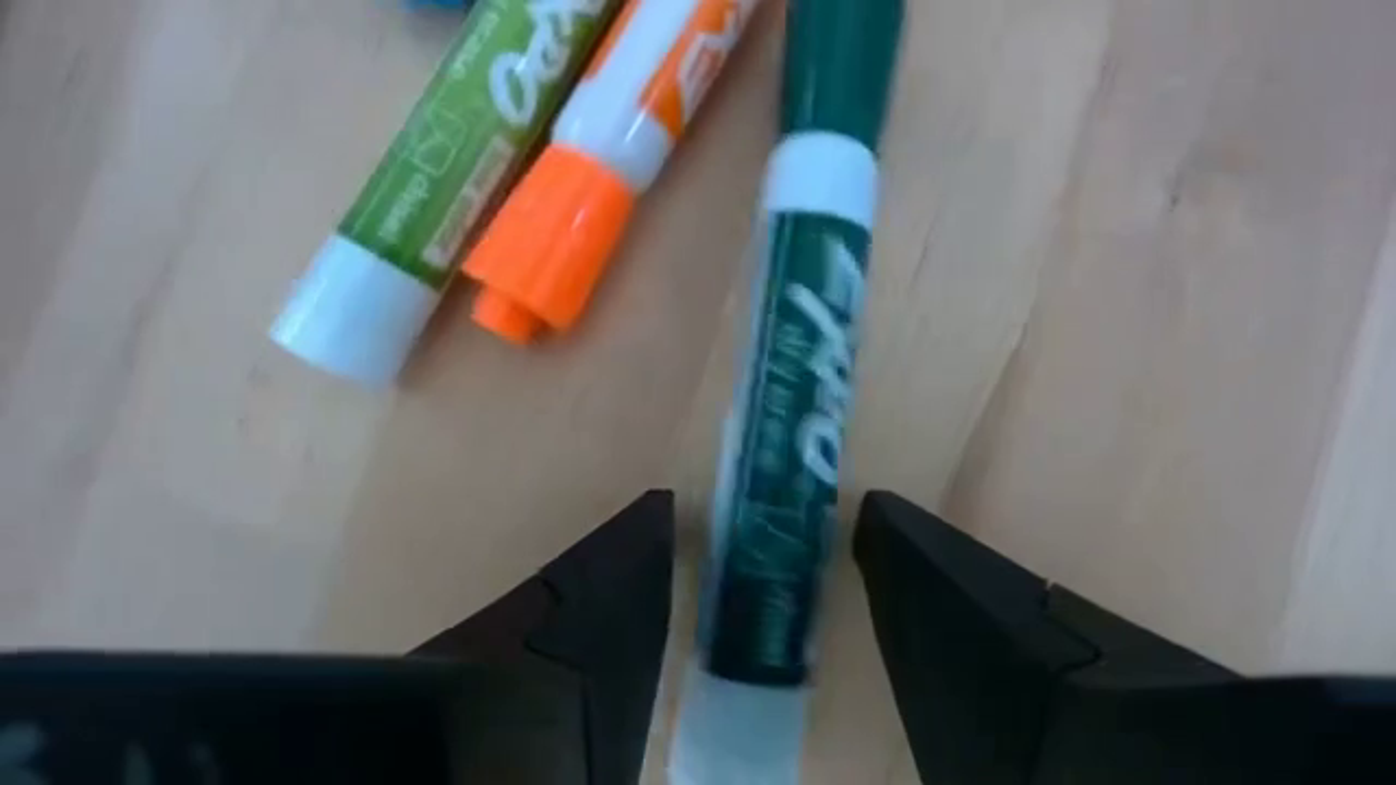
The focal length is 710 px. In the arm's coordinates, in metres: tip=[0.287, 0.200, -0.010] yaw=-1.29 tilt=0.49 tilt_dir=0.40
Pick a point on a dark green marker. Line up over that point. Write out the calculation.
Dark green marker: at (797, 415)
Going straight down, the gripper lands at: (769, 522)
Gap right in the image: about 0.003 m
Gap up in the image: about 0.015 m
Image right, in the arm's axes = (cos(yaw), sin(yaw)) = (cos(-1.29), sin(-1.29)) = (0.277, -0.961)
Image up, in the arm's axes = (-sin(yaw), cos(yaw)) = (0.961, 0.277)
Move = gap right * image right + gap up * image up = 0.003 * (0.277, -0.961) + 0.015 * (0.961, 0.277) = (0.015, 0.001) m
Goal = tip + move = (0.287, 0.200) + (0.015, 0.001) = (0.302, 0.201) m
Length of the move = sqrt(0.015^2 + 0.001^2) = 0.015 m
Lined up already (within 0.02 m)? 0.015 < 0.02, so yes
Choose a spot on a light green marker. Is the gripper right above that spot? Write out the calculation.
Light green marker: at (437, 186)
Going straight down, the gripper lands at: (769, 522)
Gap right in the image: about -0.049 m
Gap up in the image: about 0.048 m
Image right, in the arm's axes = (cos(yaw), sin(yaw)) = (cos(-1.29), sin(-1.29)) = (0.277, -0.961)
Image up, in the arm's axes = (-sin(yaw), cos(yaw)) = (0.961, 0.277)
Move = gap right * image right + gap up * image up = -0.049 * (0.277, -0.961) + 0.048 * (0.961, 0.277) = (0.033, 0.060) m
Goal = tip + move = (0.287, 0.200) + (0.033, 0.060) = (0.320, 0.260) m
Length of the move = sqrt(0.033^2 + 0.060^2) = 0.068 m
Lined up (within 0.02 m)? 0.068 >= 0.02, so no
